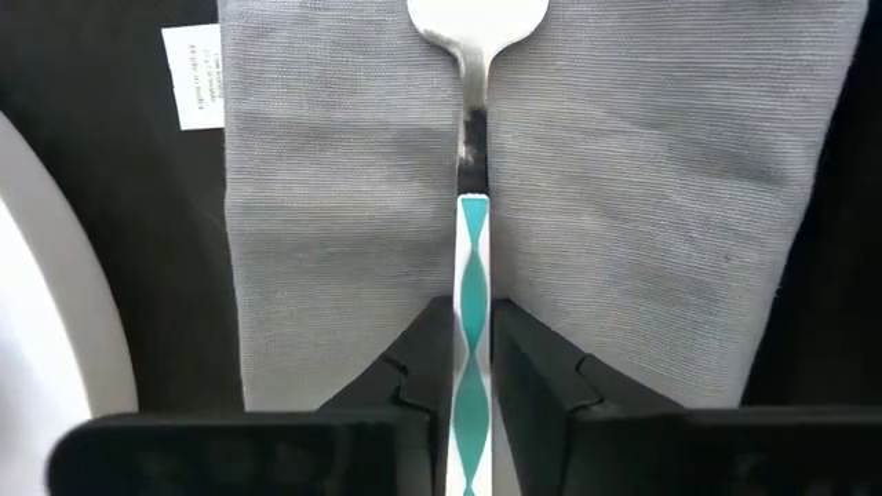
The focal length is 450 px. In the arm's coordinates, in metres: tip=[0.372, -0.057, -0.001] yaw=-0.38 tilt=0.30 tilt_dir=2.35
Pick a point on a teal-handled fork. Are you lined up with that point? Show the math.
Teal-handled fork: pixel (472, 262)
Where the gripper would land: (483, 324)
Offset right in the image ≈ -0.002 m
Offset up in the image ≈ 0.016 m
Image right, in the arm's axes = (cos(yaw), sin(yaw)) = (cos(-0.38), sin(-0.38)) = (0.929, -0.371)
Image up, in the arm's axes = (-sin(yaw), cos(yaw)) = (0.371, 0.929)
Move = offset right × image right + offset up × image up = -0.002 × (0.929, -0.371) + 0.016 × (0.371, 0.929) = (0.004, 0.016) m
New position = tip + move = (0.372, -0.057) + (0.004, 0.016) = (0.376, -0.041) m
Length of the move = √(0.004² + 0.016²) = 0.016 m
Lined up (within 0.02 m)? 0.016 < 0.02, so yes
